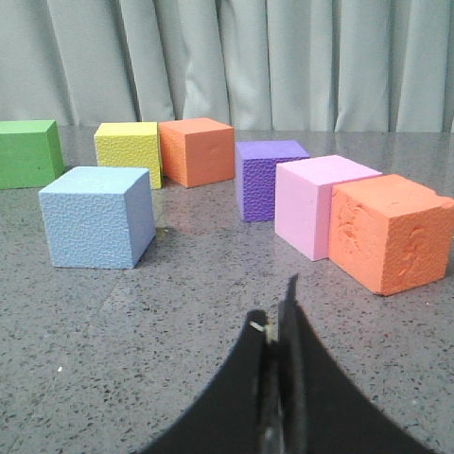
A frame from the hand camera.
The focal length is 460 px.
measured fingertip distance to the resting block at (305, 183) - 23.4cm
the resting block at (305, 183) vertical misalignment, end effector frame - down 2.7cm
